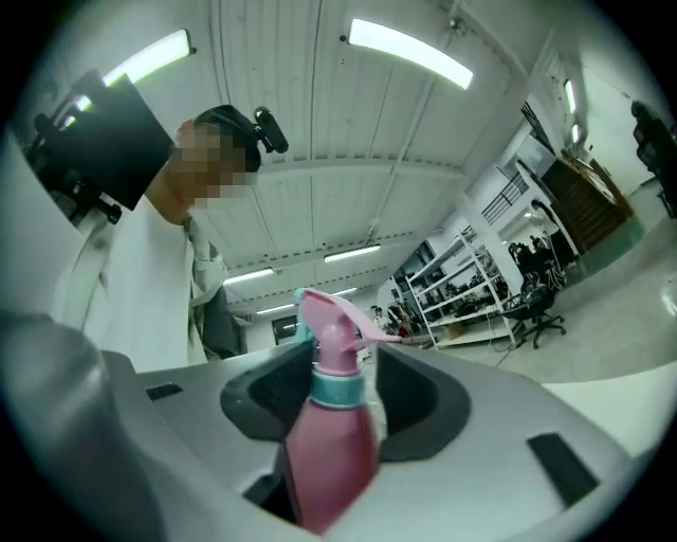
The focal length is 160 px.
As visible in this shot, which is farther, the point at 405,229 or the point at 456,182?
the point at 405,229

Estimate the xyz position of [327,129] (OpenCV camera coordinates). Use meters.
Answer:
(-0.144, -1.383, 1.321)

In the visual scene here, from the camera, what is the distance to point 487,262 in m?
2.25

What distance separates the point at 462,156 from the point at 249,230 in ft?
11.97

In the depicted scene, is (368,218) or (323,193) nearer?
(323,193)

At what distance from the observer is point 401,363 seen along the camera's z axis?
0.215 ft

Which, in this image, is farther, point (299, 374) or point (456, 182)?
point (456, 182)

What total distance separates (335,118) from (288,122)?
1.520ft

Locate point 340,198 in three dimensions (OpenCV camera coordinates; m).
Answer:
(-0.022, -0.973, 2.177)

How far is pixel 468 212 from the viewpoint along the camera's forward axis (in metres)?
2.39

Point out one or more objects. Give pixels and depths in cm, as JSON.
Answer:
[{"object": "teal collar", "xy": [340, 389], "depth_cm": 7.5}]

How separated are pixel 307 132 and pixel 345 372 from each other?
1.88 metres

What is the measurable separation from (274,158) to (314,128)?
1.690ft

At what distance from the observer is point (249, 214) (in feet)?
6.36

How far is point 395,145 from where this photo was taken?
64.43 inches

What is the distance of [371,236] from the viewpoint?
3.27m

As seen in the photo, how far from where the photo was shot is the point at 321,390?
0.08 m

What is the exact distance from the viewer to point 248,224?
2.08 m
